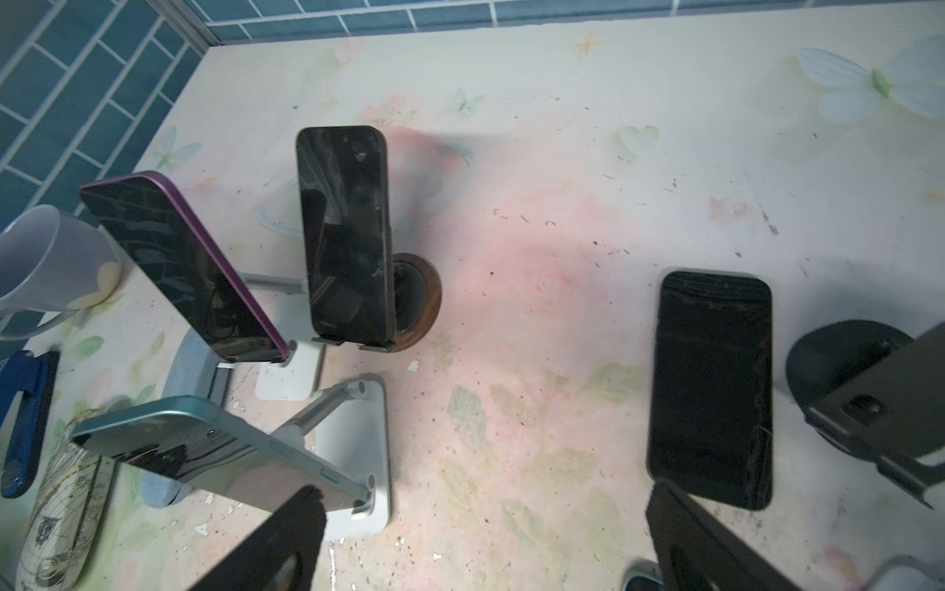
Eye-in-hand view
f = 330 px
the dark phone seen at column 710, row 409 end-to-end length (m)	0.148
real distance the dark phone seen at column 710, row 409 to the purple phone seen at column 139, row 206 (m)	0.387
